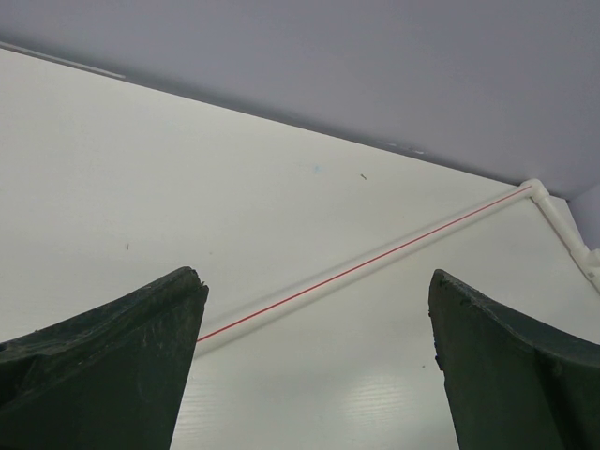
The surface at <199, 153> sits 56.2 centimeters from the camera.
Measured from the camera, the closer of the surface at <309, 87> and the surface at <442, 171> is the surface at <309, 87>.
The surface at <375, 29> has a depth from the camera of 52.8 centimeters.
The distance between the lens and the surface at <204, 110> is 60.3 centimeters.
